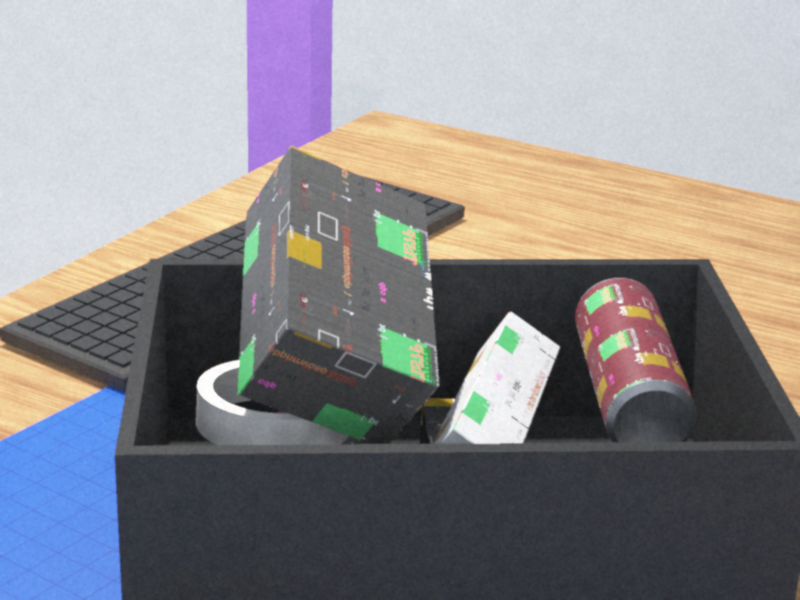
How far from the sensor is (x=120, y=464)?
89.0 centimetres

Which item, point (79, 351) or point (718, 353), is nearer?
point (718, 353)

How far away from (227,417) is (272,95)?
1.84 m

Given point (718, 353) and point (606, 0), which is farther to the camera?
point (606, 0)

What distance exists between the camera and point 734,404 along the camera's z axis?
1.05m

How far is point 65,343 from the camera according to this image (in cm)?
123.8

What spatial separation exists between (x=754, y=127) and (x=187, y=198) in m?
1.40

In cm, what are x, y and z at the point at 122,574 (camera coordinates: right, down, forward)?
(-15.2, 15.0, 91.9)

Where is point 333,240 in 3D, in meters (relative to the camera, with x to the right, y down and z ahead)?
(-0.039, -0.035, 0.990)

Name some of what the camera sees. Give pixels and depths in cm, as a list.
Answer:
- can (634, 364): 97.6 cm

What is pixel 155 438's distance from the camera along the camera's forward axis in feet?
3.44

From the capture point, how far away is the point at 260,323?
95.8 cm

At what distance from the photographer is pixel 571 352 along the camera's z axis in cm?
116.2

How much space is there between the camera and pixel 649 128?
3962mm

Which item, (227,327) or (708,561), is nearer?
(708,561)

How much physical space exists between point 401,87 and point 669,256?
278.7cm

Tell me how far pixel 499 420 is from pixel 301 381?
0.12 metres

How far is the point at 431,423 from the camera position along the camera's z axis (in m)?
1.07
